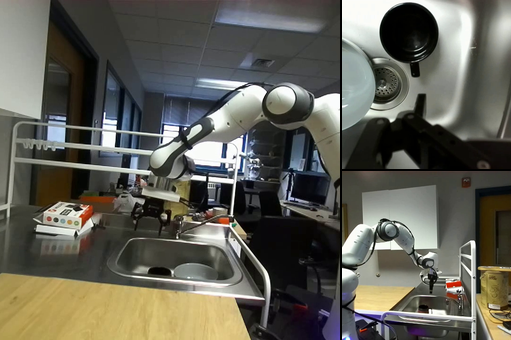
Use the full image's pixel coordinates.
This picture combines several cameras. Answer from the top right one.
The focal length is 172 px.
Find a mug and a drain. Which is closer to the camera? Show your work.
Mug: pixel (409, 33), depth: about 28.5 cm
Drain: pixel (386, 81), depth: about 37.4 cm
Compare the depths: 28.5 < 37.4
Answer: mug
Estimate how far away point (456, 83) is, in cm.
39.7
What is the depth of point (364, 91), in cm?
36.3
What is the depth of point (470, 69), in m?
0.39
